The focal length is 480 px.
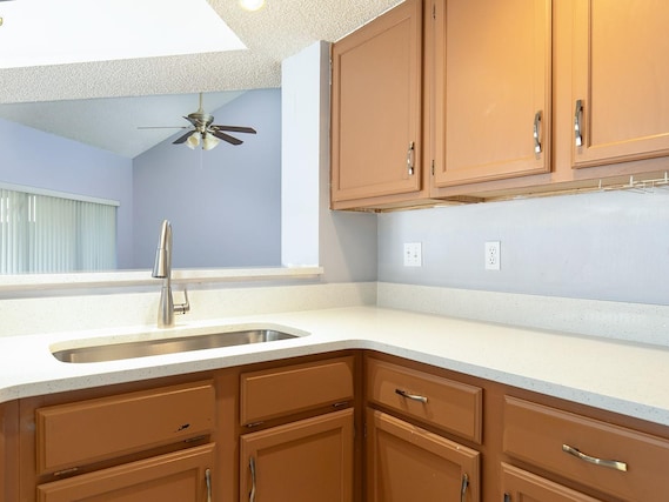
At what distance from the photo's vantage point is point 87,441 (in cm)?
107

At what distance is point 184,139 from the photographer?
4.83m

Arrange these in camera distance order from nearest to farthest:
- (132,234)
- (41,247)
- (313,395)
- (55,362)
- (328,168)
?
(55,362) → (313,395) → (328,168) → (41,247) → (132,234)

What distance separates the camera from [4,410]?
99cm

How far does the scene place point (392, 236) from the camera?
2.22m

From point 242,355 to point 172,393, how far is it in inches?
7.5

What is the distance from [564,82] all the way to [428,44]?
0.55 metres

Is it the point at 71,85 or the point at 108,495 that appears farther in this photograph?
the point at 71,85

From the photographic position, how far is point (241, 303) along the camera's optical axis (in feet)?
6.36

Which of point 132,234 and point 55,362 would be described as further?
point 132,234

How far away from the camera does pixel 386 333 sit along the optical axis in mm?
1530

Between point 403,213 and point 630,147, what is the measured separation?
42.6 inches

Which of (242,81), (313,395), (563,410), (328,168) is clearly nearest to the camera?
(563,410)

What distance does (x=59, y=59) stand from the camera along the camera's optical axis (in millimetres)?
2182

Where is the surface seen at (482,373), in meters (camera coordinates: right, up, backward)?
(0.34, -0.28, -1.11)

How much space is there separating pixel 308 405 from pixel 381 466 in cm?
29

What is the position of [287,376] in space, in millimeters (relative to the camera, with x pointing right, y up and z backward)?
(-131, -351, -1347)

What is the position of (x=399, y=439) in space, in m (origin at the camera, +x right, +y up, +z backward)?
(0.18, -0.53, -1.36)

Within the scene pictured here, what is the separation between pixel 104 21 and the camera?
2.20m

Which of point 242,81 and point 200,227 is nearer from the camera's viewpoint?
point 242,81

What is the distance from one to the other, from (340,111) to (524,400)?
140cm

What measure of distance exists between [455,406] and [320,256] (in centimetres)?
106

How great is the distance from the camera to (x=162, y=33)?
2.12m
